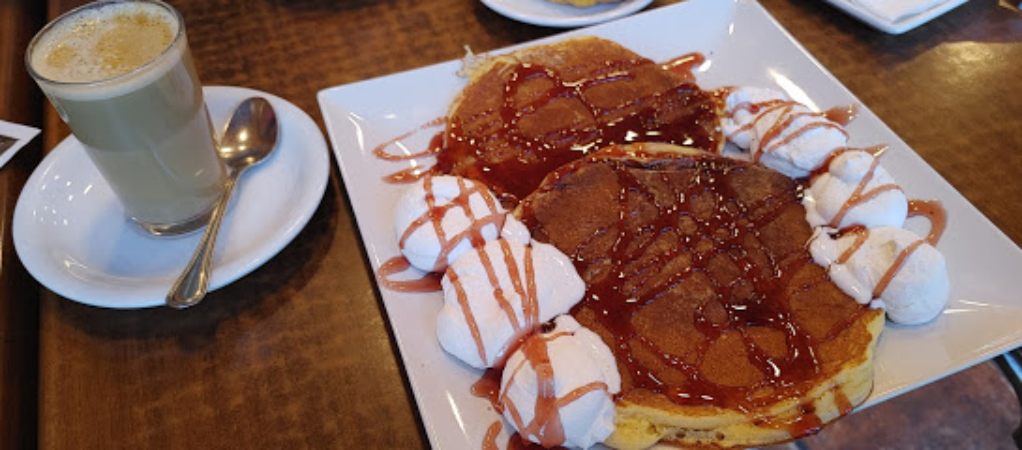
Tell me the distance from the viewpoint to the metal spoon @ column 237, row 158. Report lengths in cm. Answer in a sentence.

Along the camera's viewing axis, the metal spoon @ column 237, row 158 is 43.2cm out.

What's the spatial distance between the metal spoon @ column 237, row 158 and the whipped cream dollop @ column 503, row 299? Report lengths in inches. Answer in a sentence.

The whipped cream dollop @ column 503, row 299 lies at a distance from the metal spoon @ column 237, row 158 of about 6.4in.

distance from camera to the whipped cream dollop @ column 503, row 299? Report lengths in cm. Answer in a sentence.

Measured from the camera, the whipped cream dollop @ column 503, row 299 is 35.8cm away.

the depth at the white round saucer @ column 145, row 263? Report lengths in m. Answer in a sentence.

Looking through the camera, the white round saucer @ column 145, row 263 is about 0.396m away.

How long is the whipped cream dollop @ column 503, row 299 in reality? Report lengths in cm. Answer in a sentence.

Taking its longest dimension, the whipped cream dollop @ column 503, row 299 measures about 6.1cm.

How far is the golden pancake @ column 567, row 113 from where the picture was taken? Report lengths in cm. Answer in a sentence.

Along the camera's viewing axis, the golden pancake @ column 567, row 113 is 45.6cm out.

